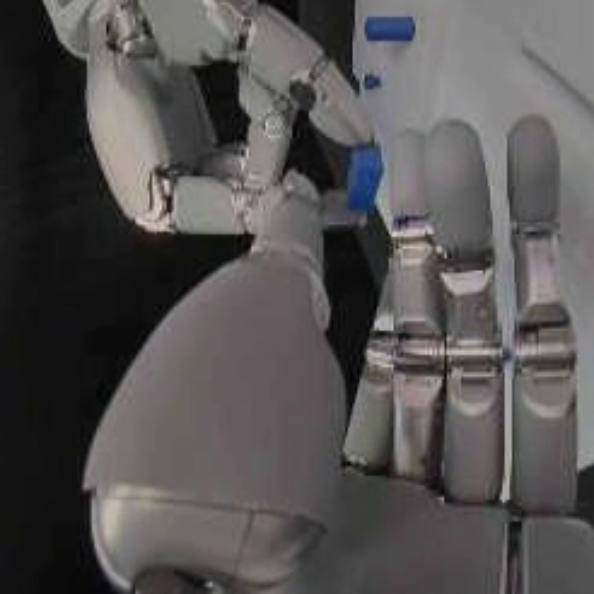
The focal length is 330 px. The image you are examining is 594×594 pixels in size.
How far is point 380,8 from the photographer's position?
0.773 ft

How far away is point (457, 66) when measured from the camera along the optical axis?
0.17 m

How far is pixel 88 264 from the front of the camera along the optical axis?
0.98 m

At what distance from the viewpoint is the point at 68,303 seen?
92.9cm

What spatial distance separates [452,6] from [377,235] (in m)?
0.26

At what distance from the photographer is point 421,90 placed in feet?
0.69

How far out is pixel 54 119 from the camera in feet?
3.60

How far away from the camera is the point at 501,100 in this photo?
0.474 ft

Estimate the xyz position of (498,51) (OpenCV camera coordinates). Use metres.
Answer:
(0.108, -0.109, 0.136)

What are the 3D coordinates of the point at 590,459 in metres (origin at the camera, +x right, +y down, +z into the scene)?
(0.162, 0.077, 0.126)

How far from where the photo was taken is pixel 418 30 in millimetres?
194

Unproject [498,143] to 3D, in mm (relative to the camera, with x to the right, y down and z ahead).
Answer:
(114, -71, 155)

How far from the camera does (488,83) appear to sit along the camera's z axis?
0.15m

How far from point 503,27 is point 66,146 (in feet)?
5.30

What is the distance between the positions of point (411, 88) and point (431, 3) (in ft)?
0.18
